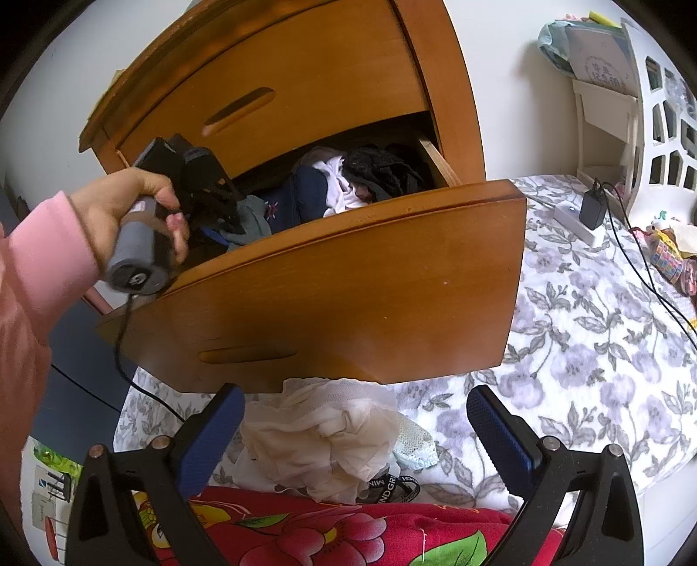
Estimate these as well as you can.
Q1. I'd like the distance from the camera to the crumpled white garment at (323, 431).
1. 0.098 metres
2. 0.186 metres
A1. 2

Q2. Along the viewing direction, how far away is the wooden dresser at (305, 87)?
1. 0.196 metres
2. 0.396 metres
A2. 1

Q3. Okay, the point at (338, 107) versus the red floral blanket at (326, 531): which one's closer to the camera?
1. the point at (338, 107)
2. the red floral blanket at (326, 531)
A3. 2

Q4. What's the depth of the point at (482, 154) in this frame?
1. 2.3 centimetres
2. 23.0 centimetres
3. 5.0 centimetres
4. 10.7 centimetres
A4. 2

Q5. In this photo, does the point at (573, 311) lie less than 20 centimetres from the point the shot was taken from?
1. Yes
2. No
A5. 2

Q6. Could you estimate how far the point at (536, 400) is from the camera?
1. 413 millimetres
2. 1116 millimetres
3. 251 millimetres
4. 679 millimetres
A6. 3

